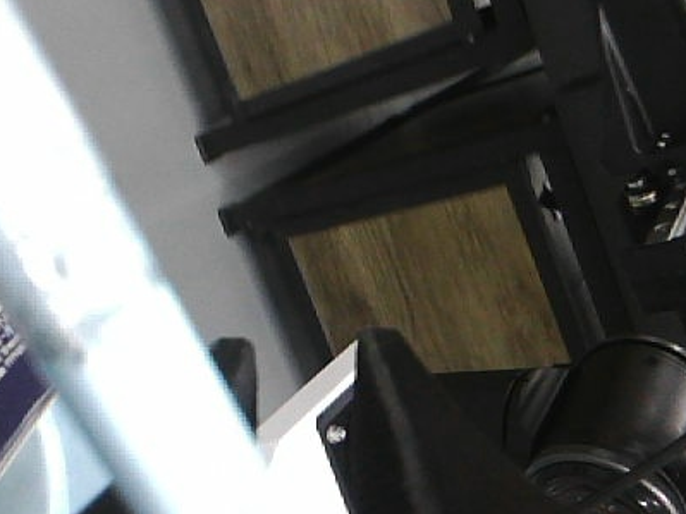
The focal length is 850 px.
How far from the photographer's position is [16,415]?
206 mm

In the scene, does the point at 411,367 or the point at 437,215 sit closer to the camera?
the point at 411,367

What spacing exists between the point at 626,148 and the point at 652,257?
0.174 feet

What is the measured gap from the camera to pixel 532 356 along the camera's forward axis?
117.9 cm

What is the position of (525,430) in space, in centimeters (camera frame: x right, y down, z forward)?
(8.2, 7.8, 40.0)

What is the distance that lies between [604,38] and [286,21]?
3.281ft

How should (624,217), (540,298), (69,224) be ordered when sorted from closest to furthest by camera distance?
(69,224) < (624,217) < (540,298)

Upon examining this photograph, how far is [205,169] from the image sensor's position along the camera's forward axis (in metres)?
1.390

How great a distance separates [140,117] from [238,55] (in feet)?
0.591

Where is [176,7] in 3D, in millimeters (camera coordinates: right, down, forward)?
(-278, -415, 1371)

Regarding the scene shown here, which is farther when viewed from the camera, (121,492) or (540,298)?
(540,298)

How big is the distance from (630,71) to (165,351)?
25.6 cm

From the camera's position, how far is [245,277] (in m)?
1.413

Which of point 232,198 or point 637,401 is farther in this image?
point 232,198

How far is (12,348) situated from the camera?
20.5 cm

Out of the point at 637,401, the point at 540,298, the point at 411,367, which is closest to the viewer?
the point at 411,367

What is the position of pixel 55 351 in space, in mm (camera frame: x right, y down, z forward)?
(-19, 6, 57)

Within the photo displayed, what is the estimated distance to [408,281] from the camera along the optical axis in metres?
1.237

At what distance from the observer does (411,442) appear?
0.282 feet

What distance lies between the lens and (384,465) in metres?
0.087

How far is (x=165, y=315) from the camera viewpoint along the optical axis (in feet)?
0.205
